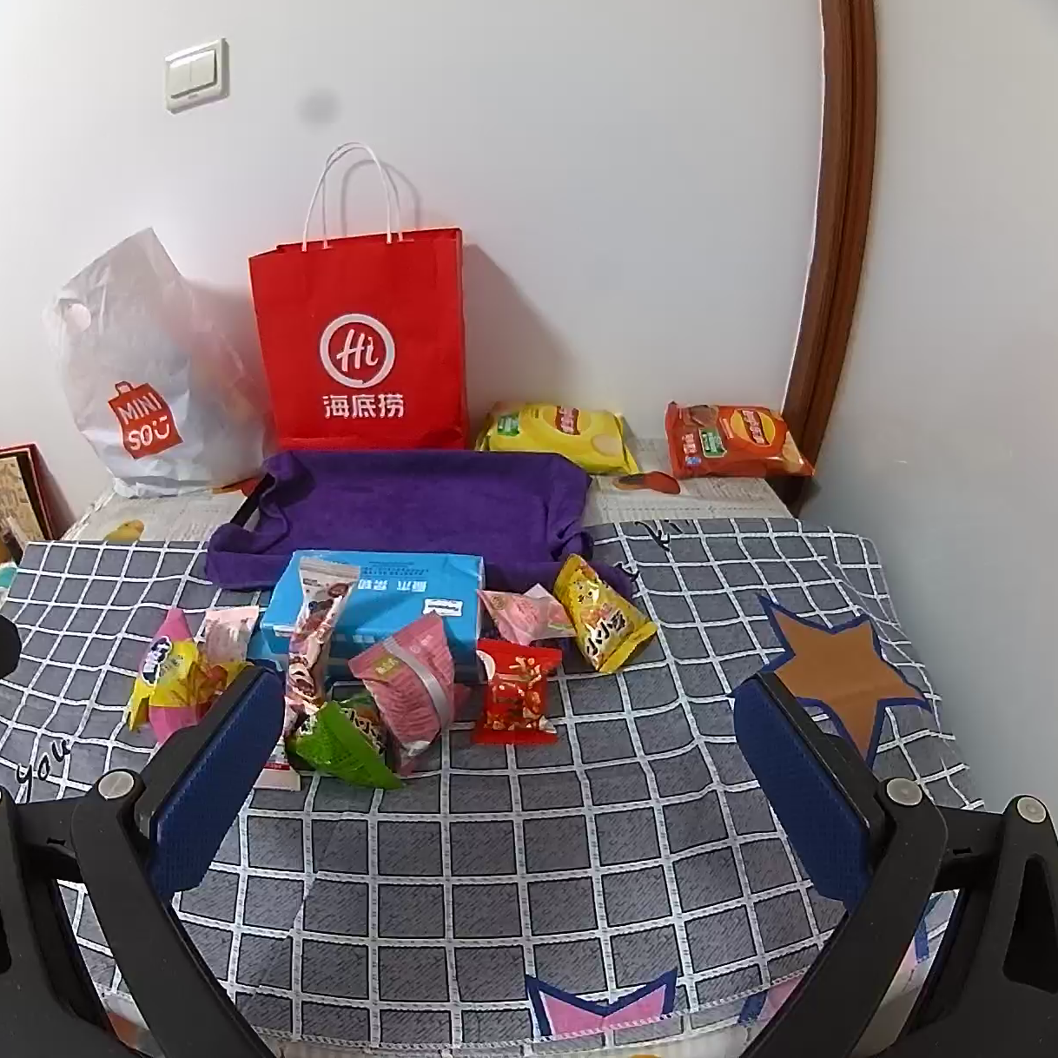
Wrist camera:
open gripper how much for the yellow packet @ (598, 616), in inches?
1.7 in

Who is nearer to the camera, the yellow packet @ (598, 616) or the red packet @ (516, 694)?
the red packet

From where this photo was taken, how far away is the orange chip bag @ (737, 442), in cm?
63.1 cm

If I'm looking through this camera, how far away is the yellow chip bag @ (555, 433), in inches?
24.5 in

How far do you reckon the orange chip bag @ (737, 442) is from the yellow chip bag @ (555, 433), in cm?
23.5 cm

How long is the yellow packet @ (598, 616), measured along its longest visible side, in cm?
8.1 cm

